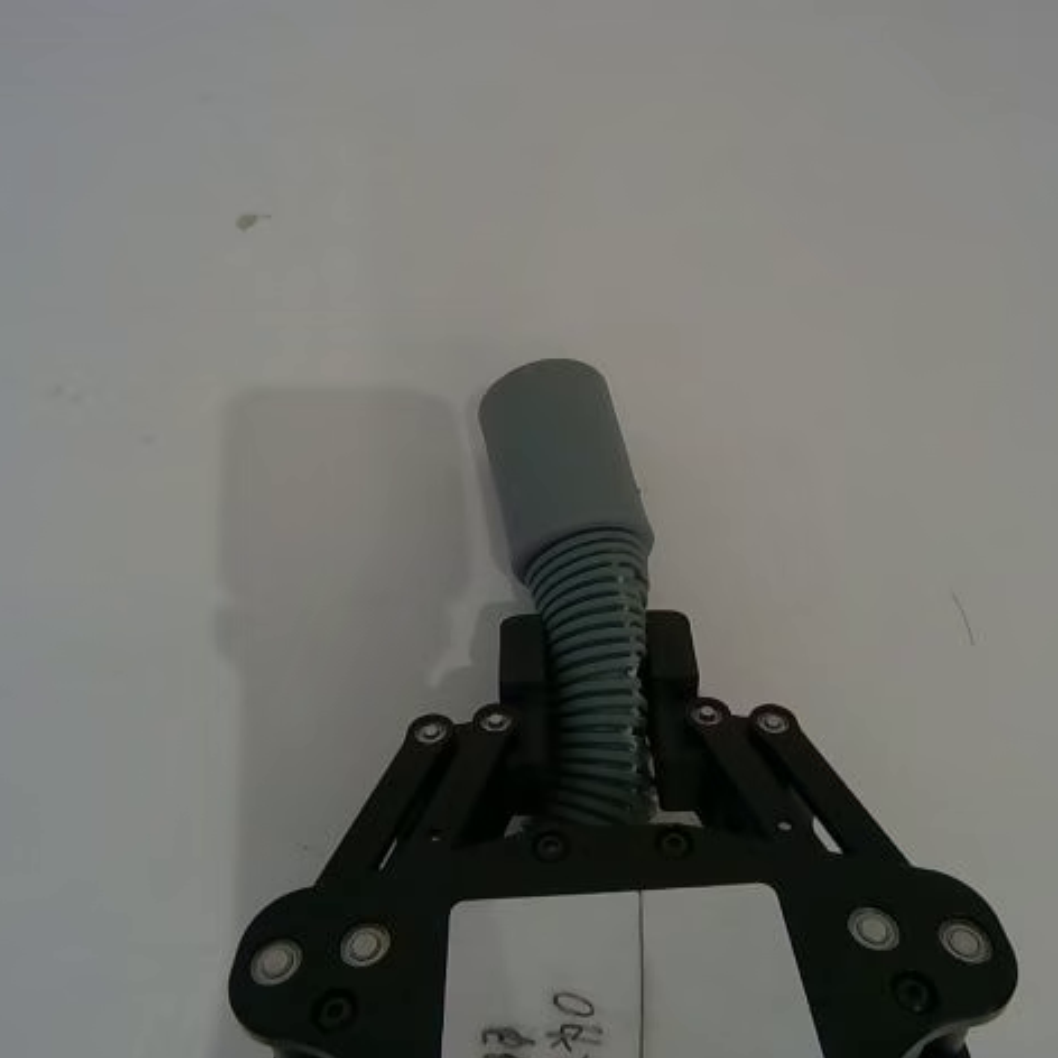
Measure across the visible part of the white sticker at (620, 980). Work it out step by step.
True size ≈ 3.9 cm
Edge pixels: (447, 980), (799, 980)
Apparent size = 799 - 447 = 352 px
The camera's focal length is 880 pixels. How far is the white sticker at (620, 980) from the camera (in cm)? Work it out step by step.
Distance from the camera = focal length × true size / apparent size = 880 × 3.9 / 352 = 9.8 cm
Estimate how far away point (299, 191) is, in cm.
25.2
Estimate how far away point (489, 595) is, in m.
0.186
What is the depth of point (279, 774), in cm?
16.7
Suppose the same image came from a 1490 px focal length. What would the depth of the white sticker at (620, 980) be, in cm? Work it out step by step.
Distance from the camera = focal length × true size / apparent size = 1490 × 3.9 / 352 = 16.5 cm
